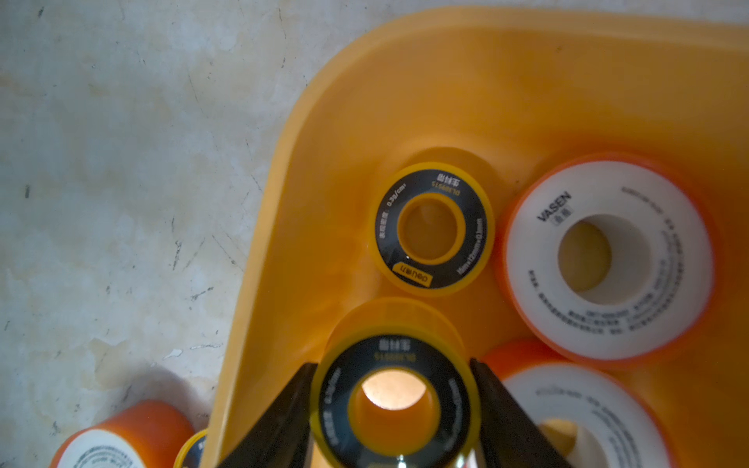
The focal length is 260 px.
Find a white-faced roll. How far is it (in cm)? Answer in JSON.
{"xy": [607, 325], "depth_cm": 9.4}
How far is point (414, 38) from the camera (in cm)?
7.3
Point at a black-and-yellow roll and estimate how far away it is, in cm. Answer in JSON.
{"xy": [393, 334], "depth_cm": 7.6}
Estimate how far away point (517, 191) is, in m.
0.12
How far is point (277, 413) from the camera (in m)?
0.07
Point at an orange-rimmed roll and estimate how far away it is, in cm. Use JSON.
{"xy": [139, 439], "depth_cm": 12.3}
